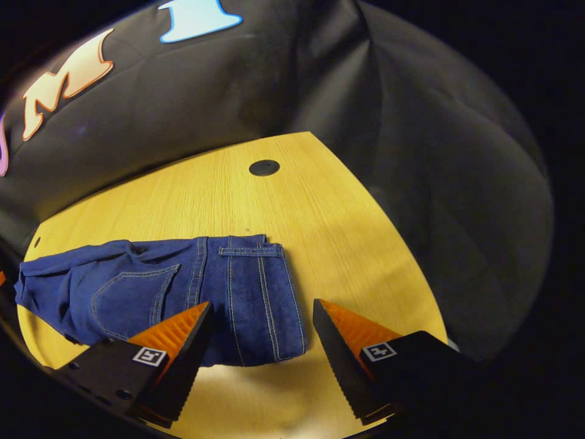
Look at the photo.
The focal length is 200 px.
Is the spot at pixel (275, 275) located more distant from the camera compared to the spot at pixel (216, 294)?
yes
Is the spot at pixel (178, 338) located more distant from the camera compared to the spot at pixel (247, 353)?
no
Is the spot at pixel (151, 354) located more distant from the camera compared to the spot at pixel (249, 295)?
no
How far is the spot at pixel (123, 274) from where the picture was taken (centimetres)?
Somewhere near 13.1 cm.
